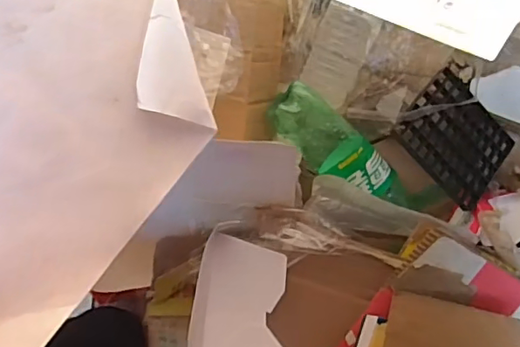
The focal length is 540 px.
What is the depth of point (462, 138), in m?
0.62
